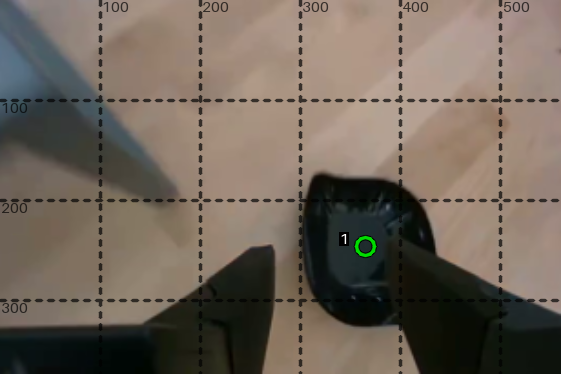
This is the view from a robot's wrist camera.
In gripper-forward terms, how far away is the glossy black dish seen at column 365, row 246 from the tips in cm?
Still 8.7 centimeters.
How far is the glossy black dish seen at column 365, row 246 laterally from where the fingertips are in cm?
Maybe 3.2 centimeters to the right.
